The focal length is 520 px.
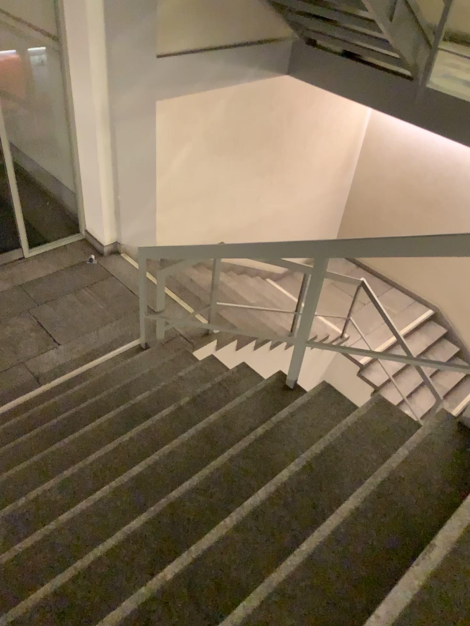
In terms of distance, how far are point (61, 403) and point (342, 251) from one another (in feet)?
7.17

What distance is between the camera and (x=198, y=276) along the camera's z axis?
443 cm

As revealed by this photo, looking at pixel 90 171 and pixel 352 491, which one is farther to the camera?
pixel 90 171

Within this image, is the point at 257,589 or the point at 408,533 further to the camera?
the point at 408,533

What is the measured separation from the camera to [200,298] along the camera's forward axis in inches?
171

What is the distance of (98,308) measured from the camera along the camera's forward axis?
4.64 meters

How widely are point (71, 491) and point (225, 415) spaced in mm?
832

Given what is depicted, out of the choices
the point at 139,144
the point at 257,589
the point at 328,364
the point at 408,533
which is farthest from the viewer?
the point at 139,144

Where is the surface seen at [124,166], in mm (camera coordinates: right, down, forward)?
(-1026, -1317, 4852)

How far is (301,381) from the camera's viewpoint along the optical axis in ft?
8.64

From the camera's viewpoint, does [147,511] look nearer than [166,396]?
Yes

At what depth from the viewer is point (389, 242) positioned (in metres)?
2.09

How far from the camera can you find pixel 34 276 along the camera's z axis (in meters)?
4.98

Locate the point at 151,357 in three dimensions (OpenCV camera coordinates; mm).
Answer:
(-618, 381, 3877)

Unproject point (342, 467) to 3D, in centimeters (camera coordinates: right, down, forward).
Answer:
(44, 66, 210)

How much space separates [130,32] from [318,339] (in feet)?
10.1

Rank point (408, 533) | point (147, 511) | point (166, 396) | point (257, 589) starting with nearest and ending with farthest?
point (257, 589) < point (408, 533) < point (147, 511) < point (166, 396)

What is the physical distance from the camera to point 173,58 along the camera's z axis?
4582 mm

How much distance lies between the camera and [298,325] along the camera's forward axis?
2.49m

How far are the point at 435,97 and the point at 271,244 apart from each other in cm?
298

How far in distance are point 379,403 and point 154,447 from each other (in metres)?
1.13

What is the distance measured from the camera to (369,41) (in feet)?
13.9

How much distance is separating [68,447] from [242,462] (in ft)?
3.46
